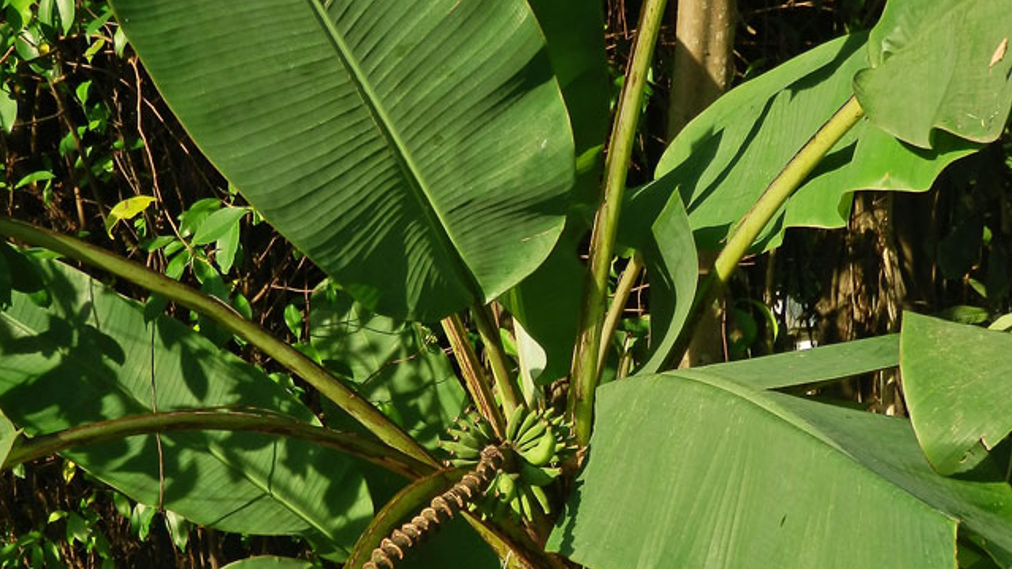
1. How far into the scene is the green banana bunch @ (525, 455), counting from the camera? Write numbers in words.
Two hundred twenty-two centimetres.
2. How far into the scene is the large green banana leaf @ (304, 73), counting from the camera? Write numbers in words.
Two hundred five centimetres.
3. In this image, is the spot at pixel (346, 141) over 260 centimetres away from the camera? (yes/no)
No.
